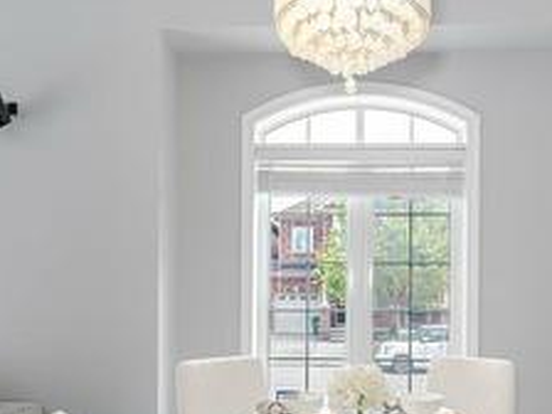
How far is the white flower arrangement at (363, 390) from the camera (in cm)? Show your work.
Edges: (328, 388), (390, 388)
True size ≈ 18.6 cm
Size in the image = 390 - 328 = 62 px
Focal length ≈ 620 px
Depth = focal length × true size / size in the image = 620 × 18.6 / 62 = 186.0 cm
